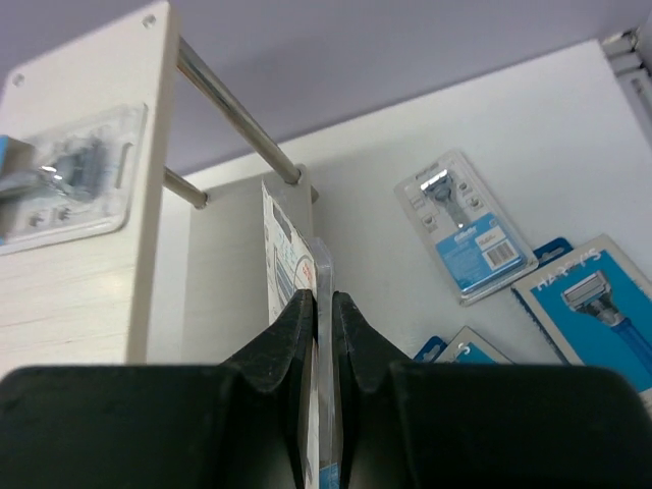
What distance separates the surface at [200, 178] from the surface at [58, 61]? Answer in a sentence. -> It comes to 37.6 centimetres.
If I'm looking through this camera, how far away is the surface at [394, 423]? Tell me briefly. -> Around 3.2 centimetres.
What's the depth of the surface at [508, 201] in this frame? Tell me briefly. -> 51.5 centimetres or so.
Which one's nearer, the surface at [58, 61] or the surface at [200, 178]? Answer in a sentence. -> The surface at [58, 61] is the nearer one.
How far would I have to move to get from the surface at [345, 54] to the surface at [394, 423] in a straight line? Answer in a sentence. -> The distance is about 56.7 centimetres.
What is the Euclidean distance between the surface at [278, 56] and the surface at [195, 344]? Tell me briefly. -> About 40.1 centimetres, straight-line.
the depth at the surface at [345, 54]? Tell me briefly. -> Close to 53.2 centimetres.
